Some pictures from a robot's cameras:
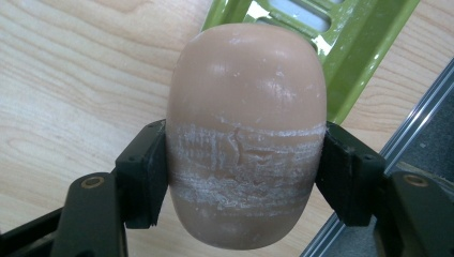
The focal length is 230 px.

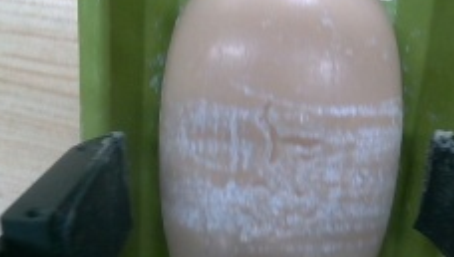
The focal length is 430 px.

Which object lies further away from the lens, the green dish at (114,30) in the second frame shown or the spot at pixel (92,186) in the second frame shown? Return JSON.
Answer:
{"answer": "green dish at (114,30) in the second frame shown"}
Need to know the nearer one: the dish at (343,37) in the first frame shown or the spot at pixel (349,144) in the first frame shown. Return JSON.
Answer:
{"answer": "spot at pixel (349,144) in the first frame shown"}
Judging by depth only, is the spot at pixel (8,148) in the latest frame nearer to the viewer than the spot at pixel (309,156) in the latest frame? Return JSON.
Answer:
{"answer": false}
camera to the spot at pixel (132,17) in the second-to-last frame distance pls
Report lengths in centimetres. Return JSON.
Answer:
{"answer_cm": 13.9}
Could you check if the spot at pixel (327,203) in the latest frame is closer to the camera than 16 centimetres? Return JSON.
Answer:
{"answer": true}
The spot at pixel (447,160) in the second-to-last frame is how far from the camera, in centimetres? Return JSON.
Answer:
{"answer_cm": 97.2}
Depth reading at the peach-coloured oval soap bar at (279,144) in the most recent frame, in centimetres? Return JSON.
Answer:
{"answer_cm": 8.0}
